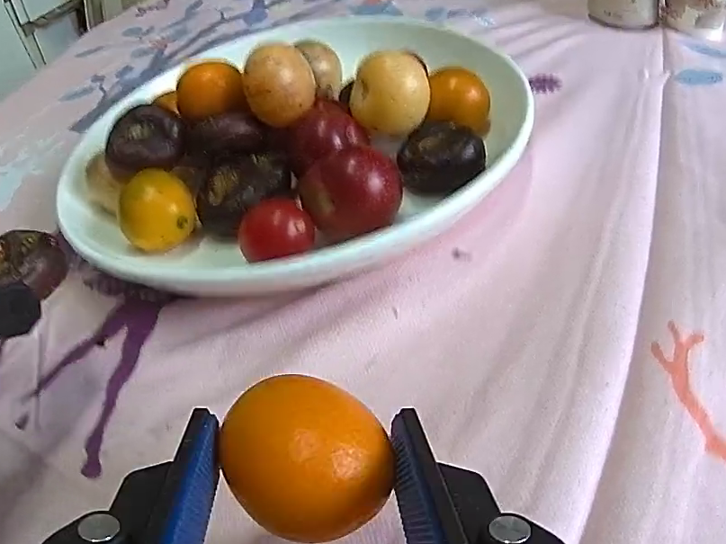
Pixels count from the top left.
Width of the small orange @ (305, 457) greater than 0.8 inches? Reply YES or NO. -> YES
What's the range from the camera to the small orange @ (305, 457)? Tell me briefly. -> 4 inches, roughly.
